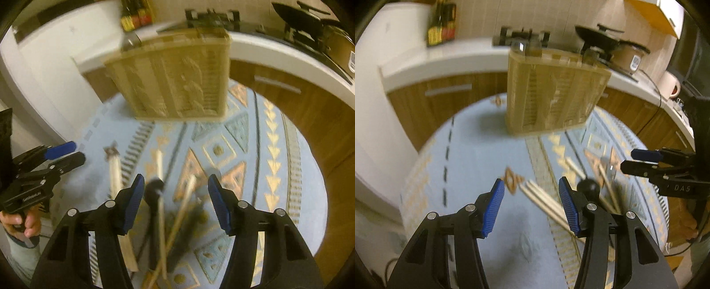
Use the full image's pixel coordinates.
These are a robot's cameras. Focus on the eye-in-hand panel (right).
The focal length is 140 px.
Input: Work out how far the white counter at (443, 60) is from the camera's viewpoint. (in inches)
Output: About 8.6 inches.
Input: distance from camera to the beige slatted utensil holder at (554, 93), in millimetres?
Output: About 193 millimetres.
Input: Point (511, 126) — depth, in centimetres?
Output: About 23.8 centimetres.
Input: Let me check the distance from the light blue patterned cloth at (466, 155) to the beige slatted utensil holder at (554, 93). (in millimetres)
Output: About 173 millimetres.
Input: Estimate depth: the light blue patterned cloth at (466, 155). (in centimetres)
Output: About 20.8 centimetres.
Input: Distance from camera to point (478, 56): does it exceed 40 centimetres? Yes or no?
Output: No.
